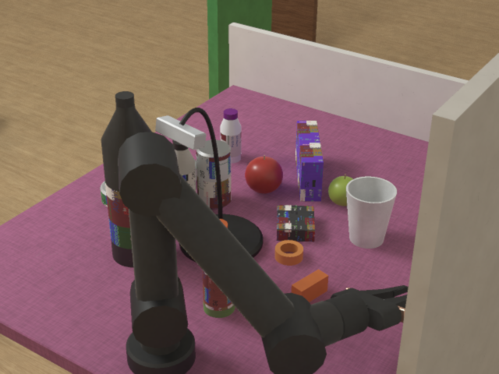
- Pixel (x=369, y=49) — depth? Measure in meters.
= 4.28
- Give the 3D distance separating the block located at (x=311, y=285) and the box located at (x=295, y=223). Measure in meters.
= 0.19
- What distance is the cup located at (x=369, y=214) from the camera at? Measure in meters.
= 1.43
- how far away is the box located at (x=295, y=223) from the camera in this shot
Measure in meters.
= 1.50
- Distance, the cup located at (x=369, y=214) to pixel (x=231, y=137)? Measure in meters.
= 0.40
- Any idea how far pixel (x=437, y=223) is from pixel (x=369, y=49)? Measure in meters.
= 3.65
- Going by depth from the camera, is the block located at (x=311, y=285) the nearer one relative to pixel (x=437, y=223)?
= No
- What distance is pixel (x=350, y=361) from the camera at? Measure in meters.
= 1.23
